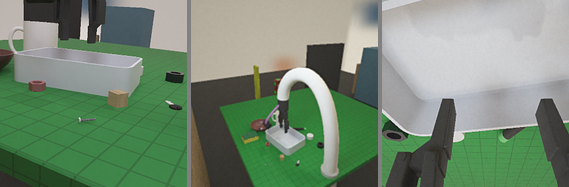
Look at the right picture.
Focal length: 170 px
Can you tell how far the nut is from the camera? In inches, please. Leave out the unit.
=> 11.2
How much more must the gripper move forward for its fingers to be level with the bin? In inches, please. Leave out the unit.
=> 3.0
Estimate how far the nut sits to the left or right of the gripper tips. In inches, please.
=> left 6.0
